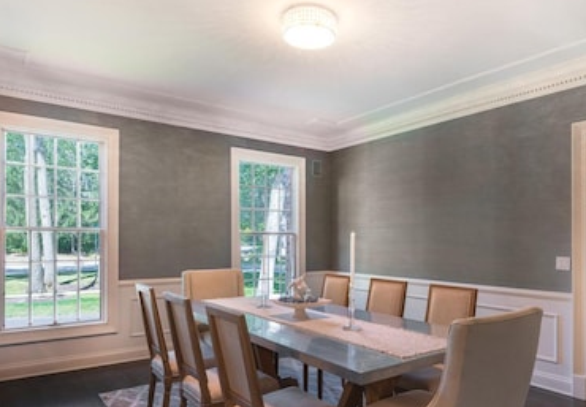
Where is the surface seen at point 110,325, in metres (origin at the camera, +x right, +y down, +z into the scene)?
(-1.84, 1.26, 4.50)

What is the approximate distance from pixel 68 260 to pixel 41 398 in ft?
4.53

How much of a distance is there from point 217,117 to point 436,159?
2531mm

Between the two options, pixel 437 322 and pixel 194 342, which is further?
pixel 437 322

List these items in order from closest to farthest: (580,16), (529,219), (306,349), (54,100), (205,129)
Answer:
(306,349), (580,16), (529,219), (54,100), (205,129)

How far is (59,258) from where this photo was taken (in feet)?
14.6

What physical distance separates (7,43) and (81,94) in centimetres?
89

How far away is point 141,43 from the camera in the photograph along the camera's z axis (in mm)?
3586

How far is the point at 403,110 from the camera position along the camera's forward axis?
4945 millimetres

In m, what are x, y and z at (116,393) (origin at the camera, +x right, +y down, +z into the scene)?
(-1.45, 1.58, 3.60)

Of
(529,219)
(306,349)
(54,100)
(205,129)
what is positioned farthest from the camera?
(205,129)

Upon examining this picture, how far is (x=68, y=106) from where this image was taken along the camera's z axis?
4.53m

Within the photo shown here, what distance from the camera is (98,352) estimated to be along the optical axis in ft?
14.5

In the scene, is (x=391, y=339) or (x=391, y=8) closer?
(x=391, y=339)

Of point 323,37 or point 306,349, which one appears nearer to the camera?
point 306,349

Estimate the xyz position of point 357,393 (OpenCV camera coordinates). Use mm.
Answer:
(372, 1096, 2395)

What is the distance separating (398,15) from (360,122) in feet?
8.40

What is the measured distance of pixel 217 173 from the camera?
5.29m

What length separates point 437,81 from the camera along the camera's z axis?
4.12 meters

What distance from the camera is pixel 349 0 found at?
284cm

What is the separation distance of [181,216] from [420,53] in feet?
9.88

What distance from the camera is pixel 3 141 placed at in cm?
427

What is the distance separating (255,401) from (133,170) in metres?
3.47
